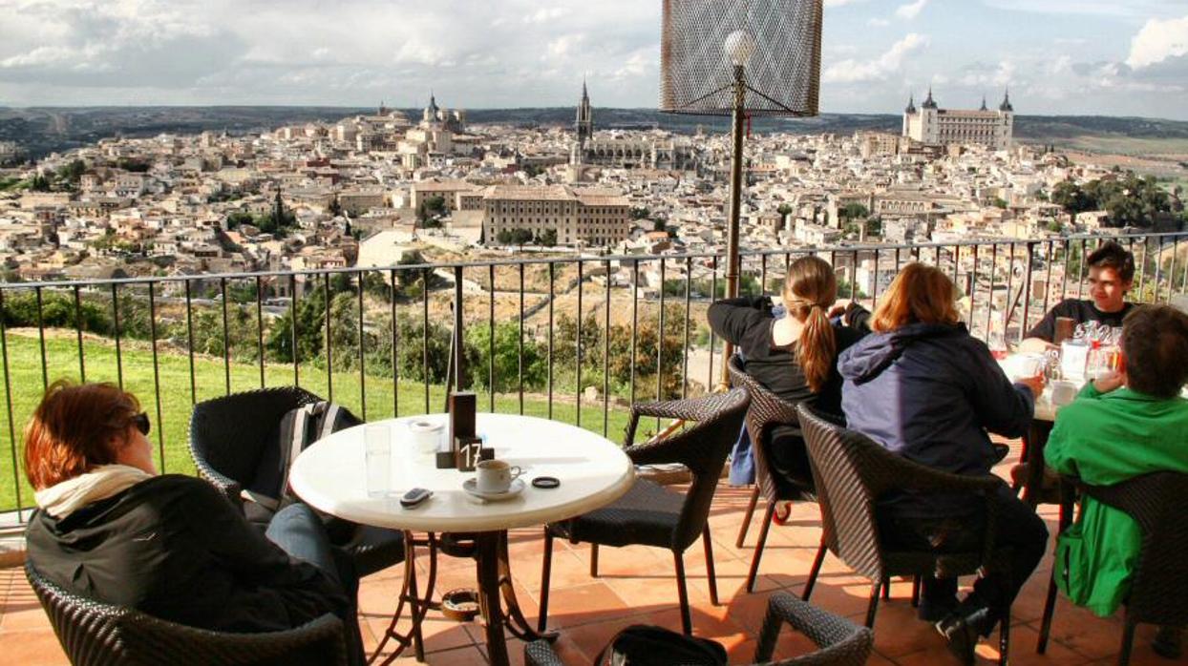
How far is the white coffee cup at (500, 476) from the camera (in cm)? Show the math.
Edges: (474, 472), (521, 472)
True size ~ 10.9 cm
Apparent size = 521 - 474 = 47 px
Focal length ~ 980 px
Distance from the camera = focal length * true size / apparent size = 980 * 10.9 / 47 = 227.3 cm
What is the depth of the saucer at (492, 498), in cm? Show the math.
Edges: (462, 488), (525, 487)
True size ~ 14.8 cm
Apparent size = sqrt((525 - 462)**2 + (488 - 487)**2) = 63 px
Distance from the camera = focal length * true size / apparent size = 980 * 14.8 / 63 = 230.2 cm
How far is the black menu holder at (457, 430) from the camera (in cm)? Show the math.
Edges: (471, 391), (454, 469)
True size ~ 20.8 cm
Apparent size = sqrt((471 - 454)**2 + (469 - 391)**2) = 80 px
Distance from the camera = focal length * true size / apparent size = 980 * 20.8 / 80 = 254.8 cm
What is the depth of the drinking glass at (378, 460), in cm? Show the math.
Edges: (377, 423), (379, 497)
True size ~ 18.9 cm
Apparent size = sqrt((379 - 377)**2 + (497 - 423)**2) = 74 px
Distance from the camera = focal length * true size / apparent size = 980 * 18.9 / 74 = 250.3 cm
